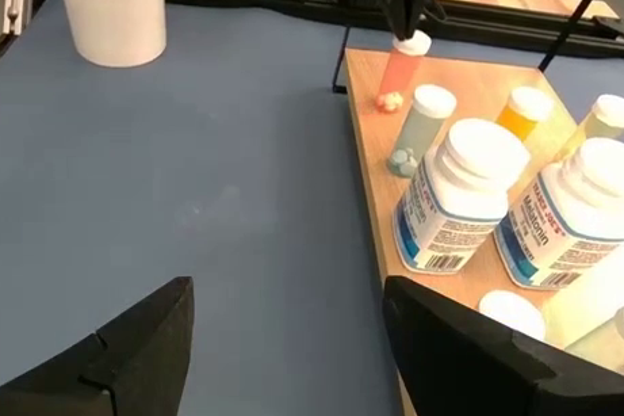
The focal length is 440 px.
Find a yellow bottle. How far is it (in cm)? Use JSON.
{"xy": [527, 110], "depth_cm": 27.7}
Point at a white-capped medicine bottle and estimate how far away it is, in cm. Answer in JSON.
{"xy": [563, 228], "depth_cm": 22.8}
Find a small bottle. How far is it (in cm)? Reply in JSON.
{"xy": [433, 100], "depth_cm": 27.1}
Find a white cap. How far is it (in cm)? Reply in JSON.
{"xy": [502, 306], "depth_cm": 18.4}
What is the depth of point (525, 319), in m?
0.181
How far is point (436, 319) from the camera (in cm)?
8.3
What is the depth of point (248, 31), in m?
0.504
